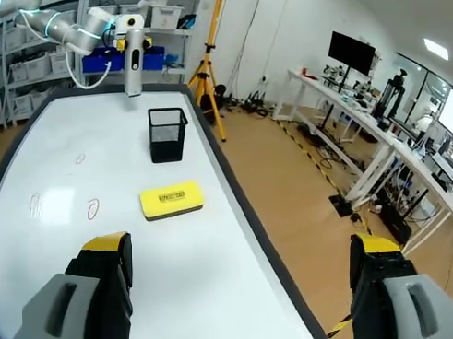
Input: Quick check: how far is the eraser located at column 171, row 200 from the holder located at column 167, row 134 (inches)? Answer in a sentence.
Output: The eraser located at column 171, row 200 and the holder located at column 167, row 134 sit about 5.4 in from each other.
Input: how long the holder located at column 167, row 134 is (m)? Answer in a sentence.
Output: Physically, the holder located at column 167, row 134 is about 0.119 m in length.
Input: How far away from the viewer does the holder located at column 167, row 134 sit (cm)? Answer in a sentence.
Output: In this image, the depth of the holder located at column 167, row 134 is roughly 36.9 cm.
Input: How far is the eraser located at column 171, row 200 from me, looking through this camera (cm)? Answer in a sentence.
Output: The eraser located at column 171, row 200 appears at a camera distance of 30.4 cm.
